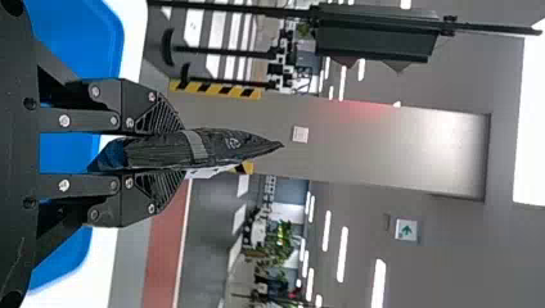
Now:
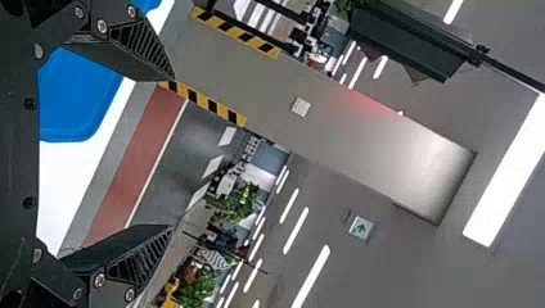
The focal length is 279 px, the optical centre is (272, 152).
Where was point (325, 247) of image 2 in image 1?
[378, 261]
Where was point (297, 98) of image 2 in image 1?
[294, 127]
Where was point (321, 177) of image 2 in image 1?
[347, 192]
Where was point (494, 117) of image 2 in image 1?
[491, 75]
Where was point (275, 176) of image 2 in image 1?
[302, 206]
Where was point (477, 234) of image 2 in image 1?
[529, 196]
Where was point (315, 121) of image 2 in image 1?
[319, 142]
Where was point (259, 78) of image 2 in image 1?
[251, 122]
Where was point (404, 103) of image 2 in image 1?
[397, 95]
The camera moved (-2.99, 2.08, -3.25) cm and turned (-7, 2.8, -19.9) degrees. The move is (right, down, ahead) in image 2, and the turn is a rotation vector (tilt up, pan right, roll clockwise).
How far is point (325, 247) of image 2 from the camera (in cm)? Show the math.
Match in image 1: (378, 261)
Lens distortion: small
Without the rotation = (378, 261) rotated by (7, -2.8, 19.9) degrees = (324, 248)
Disparity in x = 324 - 325 = -1 px, too small to triangulate
Depth ≈ 447.5 cm
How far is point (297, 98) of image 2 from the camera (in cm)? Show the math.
Match in image 1: (294, 127)
Lens distortion: small
Without the rotation = (294, 127) rotated by (7, -2.8, 19.9) degrees = (294, 100)
Disparity in x = 294 - 297 = -3 px, too small to triangulate
Depth ≈ 232.0 cm
